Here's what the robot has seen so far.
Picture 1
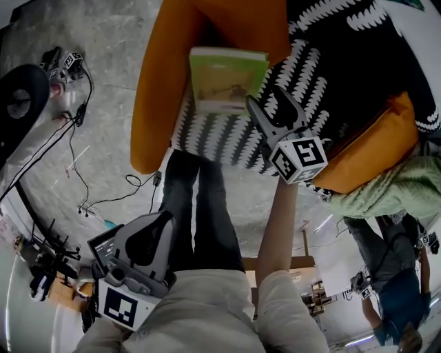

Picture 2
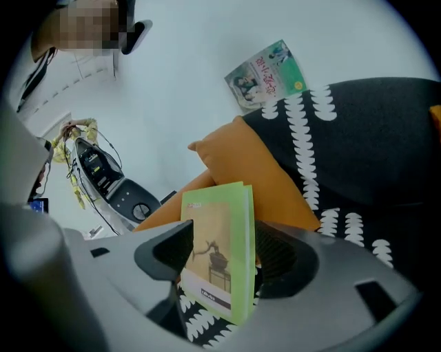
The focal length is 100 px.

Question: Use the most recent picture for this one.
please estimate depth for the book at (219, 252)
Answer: 13cm

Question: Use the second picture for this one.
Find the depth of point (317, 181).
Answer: 19cm

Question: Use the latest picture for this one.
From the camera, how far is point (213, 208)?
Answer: 16cm

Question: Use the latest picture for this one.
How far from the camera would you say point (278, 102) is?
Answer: 22cm

